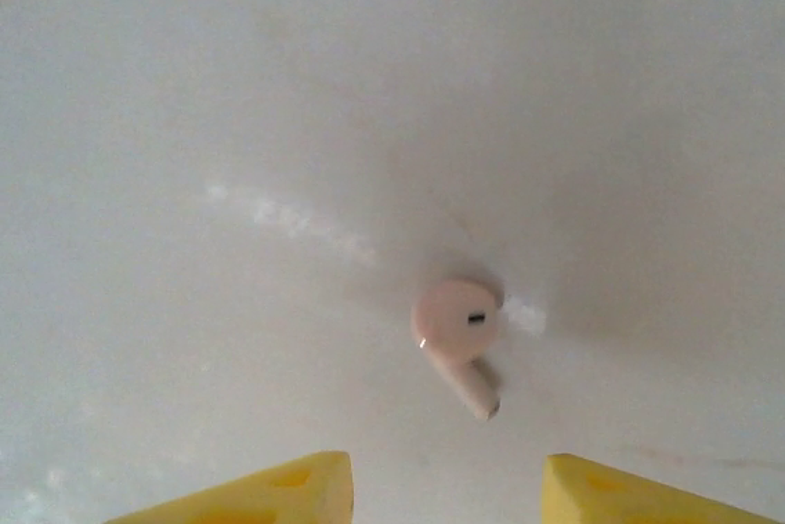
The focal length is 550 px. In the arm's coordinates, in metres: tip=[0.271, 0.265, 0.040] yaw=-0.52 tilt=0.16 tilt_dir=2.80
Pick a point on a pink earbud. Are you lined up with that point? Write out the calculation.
Pink earbud: at (459, 332)
Going straight down, the gripper lands at: (466, 383)
Gap right in the picture ~ -0.002 m
Gap up in the picture ~ 0.014 m
Picture right, in the arm's axes = (cos(yaw), sin(yaw)) = (cos(-0.52), sin(-0.52)) = (0.868, -0.497)
Picture up, in the arm's axes = (-sin(yaw), cos(yaw)) = (0.497, 0.868)
Move = gap right * picture right + gap up * picture up = -0.002 * (0.868, -0.497) + 0.014 * (0.497, 0.868) = (0.005, 0.013) m
Goal = tip + move = (0.271, 0.265) + (0.005, 0.013) = (0.276, 0.278) m
Distance to move = sqrt(0.005**2 + 0.013**2) = 0.014 m
Lined up (within 0.02 m)? 0.014 < 0.02, so yes
